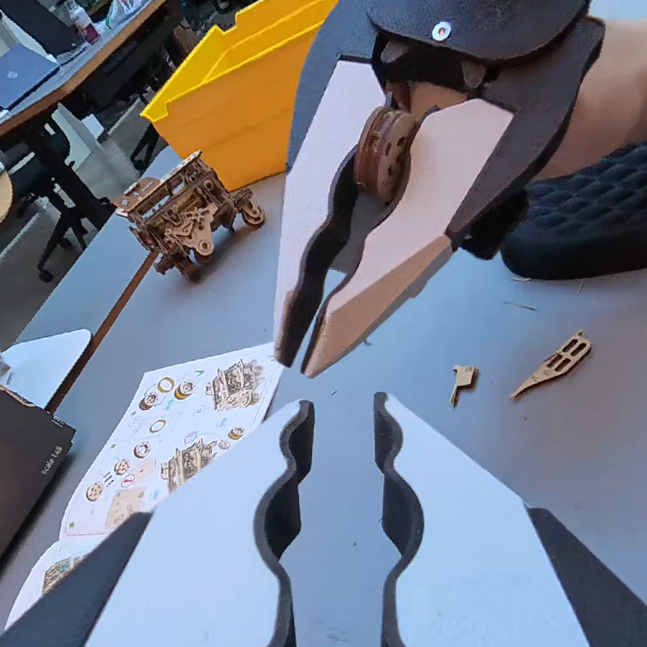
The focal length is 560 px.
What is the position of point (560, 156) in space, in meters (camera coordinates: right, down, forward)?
(0.108, -0.070, 0.271)

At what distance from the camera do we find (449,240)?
0.185 metres

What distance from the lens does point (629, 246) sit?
29.1 cm

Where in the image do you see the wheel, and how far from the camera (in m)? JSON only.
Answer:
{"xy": [384, 152], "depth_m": 0.189}

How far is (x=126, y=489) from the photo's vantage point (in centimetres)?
35.0

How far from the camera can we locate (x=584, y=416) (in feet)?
0.794

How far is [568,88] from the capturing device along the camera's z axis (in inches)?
7.21

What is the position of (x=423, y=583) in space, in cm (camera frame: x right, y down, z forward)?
(1.5, 3.8, 7.4)

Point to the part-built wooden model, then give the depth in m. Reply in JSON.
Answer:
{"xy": [187, 213], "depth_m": 0.527}

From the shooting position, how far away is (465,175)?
18.7 cm

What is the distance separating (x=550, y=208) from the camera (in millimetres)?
336

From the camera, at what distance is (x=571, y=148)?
271mm
